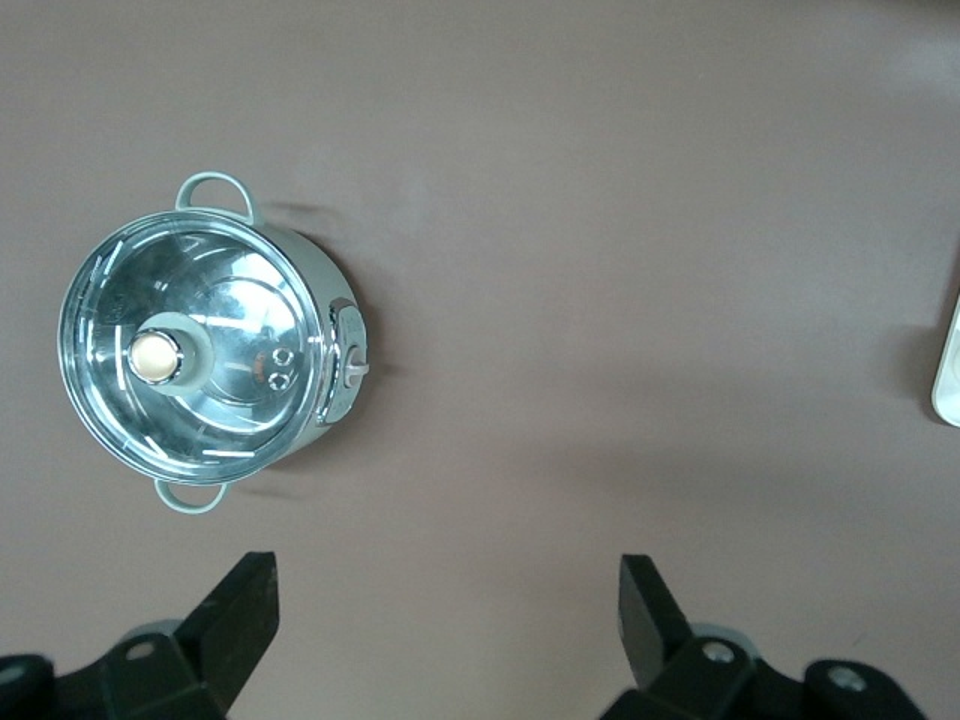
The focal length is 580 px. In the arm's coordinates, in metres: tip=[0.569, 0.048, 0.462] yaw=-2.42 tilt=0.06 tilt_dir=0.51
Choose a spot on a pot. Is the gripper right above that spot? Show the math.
Pot: at (234, 383)
Where the gripper would land: (502, 391)
Gap right in the image ~ -0.247 m
Gap up in the image ~ 0.022 m
Image right, in the arm's axes = (cos(yaw), sin(yaw)) = (cos(-2.42), sin(-2.42)) = (-0.751, -0.661)
Image up, in the arm's axes = (-sin(yaw), cos(yaw)) = (0.661, -0.751)
Move = gap right * image right + gap up * image up = -0.247 * (-0.751, -0.661) + 0.022 * (0.661, -0.751) = (0.200, 0.147) m
New position = tip + move = (0.569, 0.048) + (0.200, 0.147) = (0.769, 0.195) m
Length of the move = sqrt(0.200**2 + 0.147**2) = 0.248 m
Lined up (within 0.02 m)? 0.248 >= 0.02, so no
